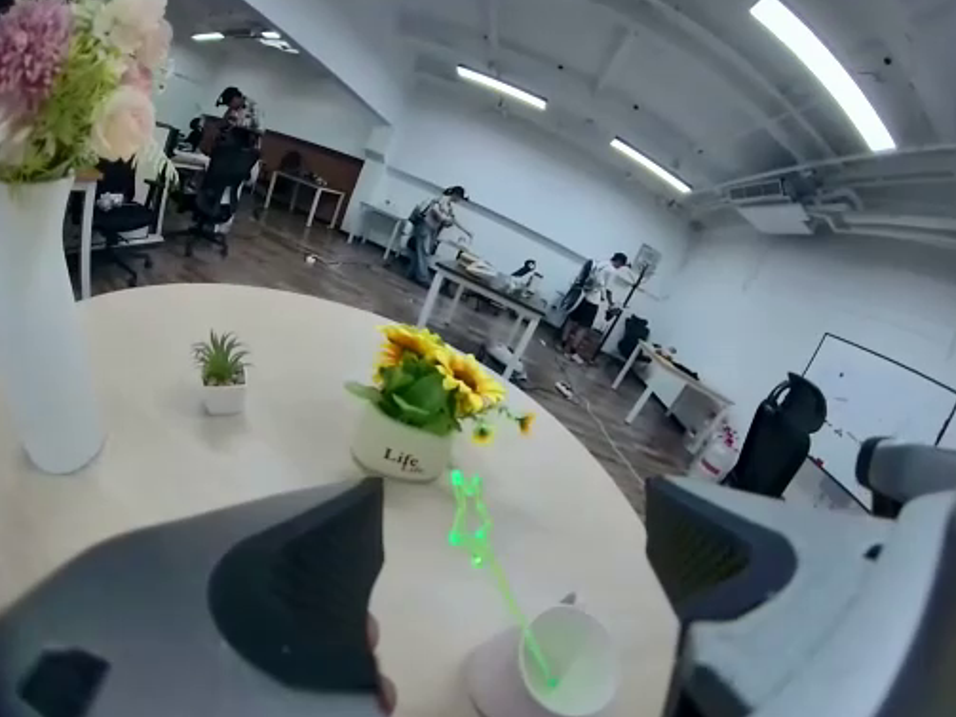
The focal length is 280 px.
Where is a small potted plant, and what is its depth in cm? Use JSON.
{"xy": [430, 388], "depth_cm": 29.1}
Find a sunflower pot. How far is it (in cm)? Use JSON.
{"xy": [386, 447], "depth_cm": 29.0}
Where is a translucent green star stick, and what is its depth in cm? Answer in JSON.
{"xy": [476, 544], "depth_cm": 27.5}
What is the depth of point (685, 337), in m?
3.895
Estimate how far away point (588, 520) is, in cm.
38.3
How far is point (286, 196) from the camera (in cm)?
391.6
